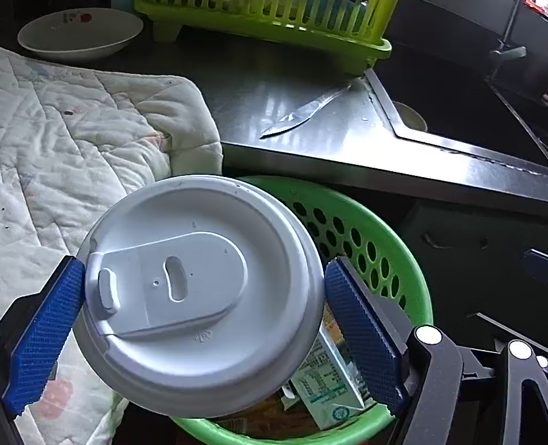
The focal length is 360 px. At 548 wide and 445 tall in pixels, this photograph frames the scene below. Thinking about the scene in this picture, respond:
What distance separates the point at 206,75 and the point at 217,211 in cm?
35.7

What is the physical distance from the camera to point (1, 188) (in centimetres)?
22.6

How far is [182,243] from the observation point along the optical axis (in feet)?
0.384

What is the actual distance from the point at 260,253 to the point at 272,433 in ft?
0.835

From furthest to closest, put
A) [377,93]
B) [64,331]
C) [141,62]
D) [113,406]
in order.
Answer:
[377,93]
[141,62]
[113,406]
[64,331]

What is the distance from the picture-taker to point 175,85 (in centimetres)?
34.1

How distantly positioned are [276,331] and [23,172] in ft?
0.841

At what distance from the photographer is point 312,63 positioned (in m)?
0.526

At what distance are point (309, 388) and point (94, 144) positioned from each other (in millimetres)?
281

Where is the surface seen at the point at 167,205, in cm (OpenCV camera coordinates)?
(-3.8, -0.6, 12.5)

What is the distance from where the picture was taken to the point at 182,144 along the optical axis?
1.059 ft

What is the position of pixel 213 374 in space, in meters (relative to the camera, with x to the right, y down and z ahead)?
(-0.016, 0.046, 0.099)

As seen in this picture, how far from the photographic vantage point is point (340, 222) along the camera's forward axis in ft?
1.291

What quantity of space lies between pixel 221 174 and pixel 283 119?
3.98 inches

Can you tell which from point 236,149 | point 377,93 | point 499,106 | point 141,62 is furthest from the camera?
point 499,106

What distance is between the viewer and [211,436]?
8.04 inches

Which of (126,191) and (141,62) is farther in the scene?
(141,62)

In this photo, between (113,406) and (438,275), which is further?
(438,275)

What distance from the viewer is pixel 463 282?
0.549 m

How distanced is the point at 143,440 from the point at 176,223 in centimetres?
39.7

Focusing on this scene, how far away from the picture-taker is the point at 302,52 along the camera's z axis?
0.547m

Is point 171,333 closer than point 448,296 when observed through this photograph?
Yes

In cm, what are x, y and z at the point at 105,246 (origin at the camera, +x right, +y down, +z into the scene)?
(-5.7, 1.0, 11.3)
